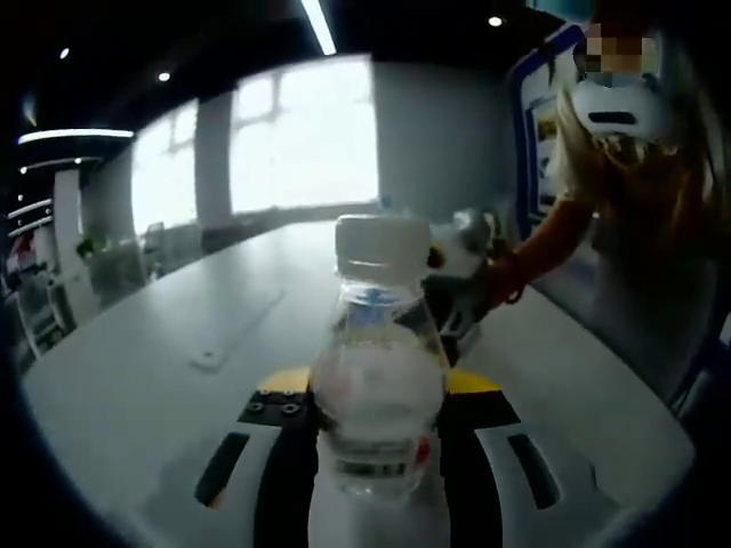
Is the 2 inches finger gap wide enough to fit the white cap at (382, 250)? Yes or no?
Yes
Work out the camera-relative left/right, up/down and forward/back move that takes the white cap at (382, 250) to the spot where the bottle at (379, 371) is.
Left 0.0 inches, down 1.5 inches, forward 0.1 inches
